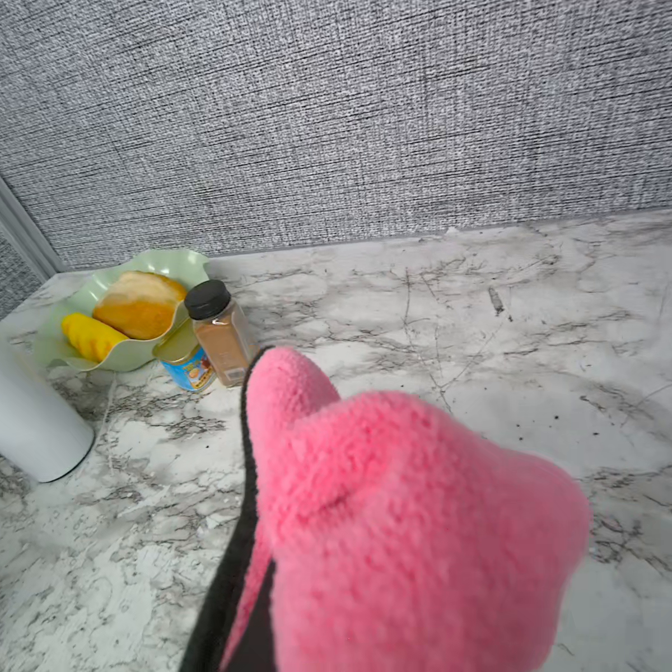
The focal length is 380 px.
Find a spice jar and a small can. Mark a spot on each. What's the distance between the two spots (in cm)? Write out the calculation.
Spice jar: at (220, 325), depth ~ 36.6 cm
Small can: at (190, 372), depth ~ 41.2 cm
Offset across the image ~ 6.6 cm
Depth offset = 41.2 - 36.6 = 4.6 cm
Straight-line distance = sqrt(offset across the image**2 + depth offset**2) = sqrt(6.6**2 + 4.6**2) = 8.0 cm
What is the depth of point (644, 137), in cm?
41.8
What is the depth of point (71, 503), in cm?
36.3
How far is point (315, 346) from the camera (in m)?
0.445
